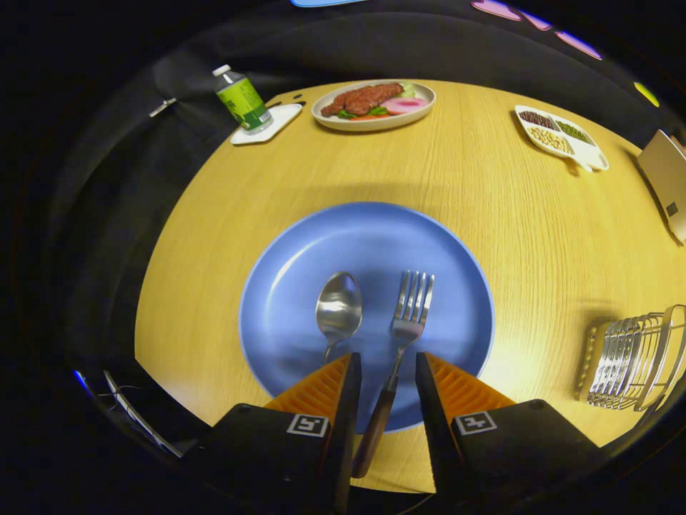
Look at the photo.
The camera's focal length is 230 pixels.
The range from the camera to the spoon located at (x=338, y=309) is 18.9 centimeters.
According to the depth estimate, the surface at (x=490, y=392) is 7.6 centimeters from the camera.
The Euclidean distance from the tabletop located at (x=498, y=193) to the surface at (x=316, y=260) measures 20.3 centimeters.
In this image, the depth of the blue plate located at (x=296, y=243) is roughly 22.0 centimeters.
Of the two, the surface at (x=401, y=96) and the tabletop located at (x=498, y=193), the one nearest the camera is the tabletop located at (x=498, y=193).
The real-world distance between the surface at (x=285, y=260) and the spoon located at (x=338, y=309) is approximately 7.5 centimeters.
